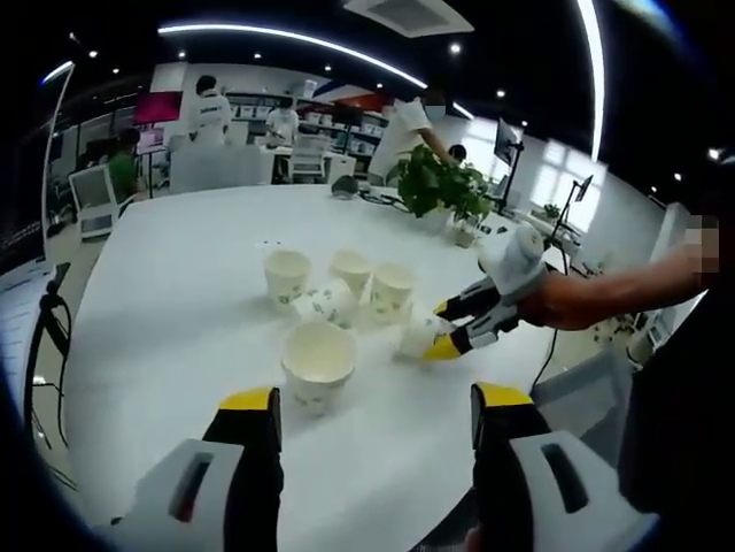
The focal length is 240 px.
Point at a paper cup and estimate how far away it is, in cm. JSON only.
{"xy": [287, 267], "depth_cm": 34.5}
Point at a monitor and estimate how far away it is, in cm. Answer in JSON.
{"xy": [507, 140], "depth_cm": 176.5}
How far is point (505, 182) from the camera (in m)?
2.001
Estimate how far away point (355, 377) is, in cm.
30.5
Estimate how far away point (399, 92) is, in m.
4.904
